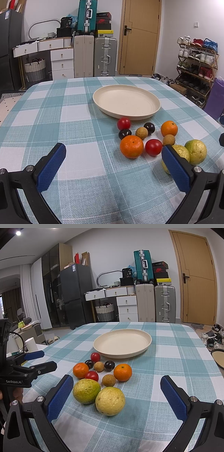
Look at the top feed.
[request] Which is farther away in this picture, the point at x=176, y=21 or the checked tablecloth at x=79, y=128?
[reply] point at x=176, y=21
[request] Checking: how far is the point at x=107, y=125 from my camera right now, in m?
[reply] 0.308
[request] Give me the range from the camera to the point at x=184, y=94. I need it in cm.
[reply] 171.7
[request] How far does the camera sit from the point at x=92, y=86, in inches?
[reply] 21.3
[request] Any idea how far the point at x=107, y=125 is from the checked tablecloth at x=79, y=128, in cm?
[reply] 7.4
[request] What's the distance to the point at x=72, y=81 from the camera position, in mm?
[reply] 594
